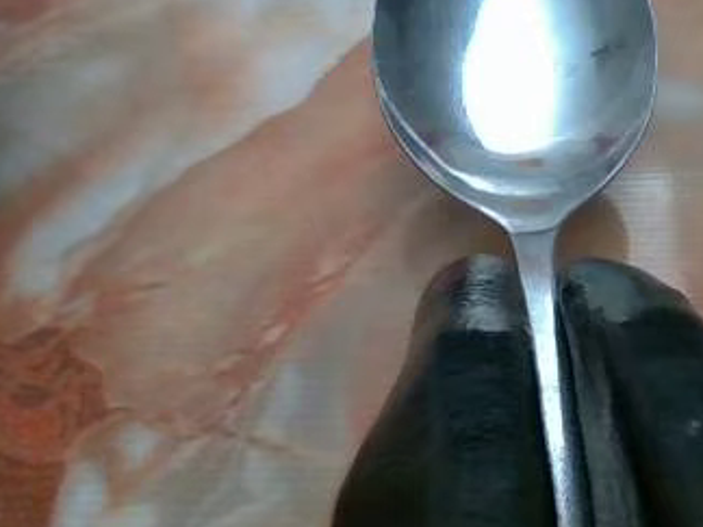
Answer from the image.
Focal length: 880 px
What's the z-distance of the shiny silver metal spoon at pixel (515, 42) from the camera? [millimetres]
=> 127 mm from the camera.
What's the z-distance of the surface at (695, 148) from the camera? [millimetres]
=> 131 mm from the camera.
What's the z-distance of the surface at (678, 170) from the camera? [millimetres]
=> 129 mm from the camera.
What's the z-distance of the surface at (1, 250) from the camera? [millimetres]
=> 140 mm from the camera.
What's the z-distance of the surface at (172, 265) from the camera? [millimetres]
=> 134 mm from the camera.
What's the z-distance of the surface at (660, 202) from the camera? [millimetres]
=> 125 mm from the camera.
